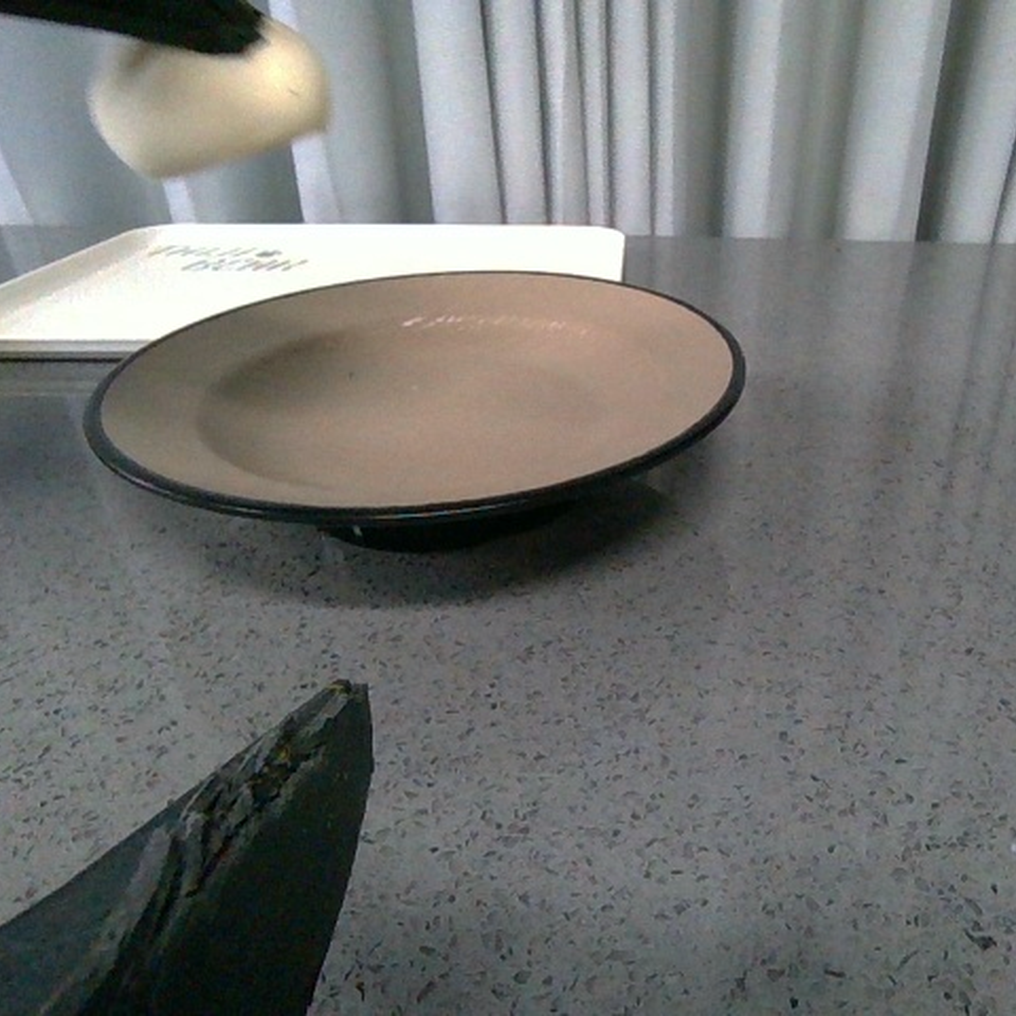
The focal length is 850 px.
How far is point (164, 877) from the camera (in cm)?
6.6
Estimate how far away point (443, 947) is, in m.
0.16
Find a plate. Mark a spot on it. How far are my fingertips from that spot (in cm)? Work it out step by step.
Where the fingertips would meet: at (693, 707), depth ≈ 10.0 cm
Plate: at (454, 396), depth ≈ 35.3 cm
Forward = object depth − fingertip depth = 35.3 − 10.0 = 25.3 cm
Right of the fingertips ≈ -8.0 cm
Down from the fingertips ≈ -7.3 cm
Straight-line distance = √(forward² + right² + down²) = √(25.3² + (-8.0)² + (-7.3)²) = 27.5 cm
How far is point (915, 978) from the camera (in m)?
0.16
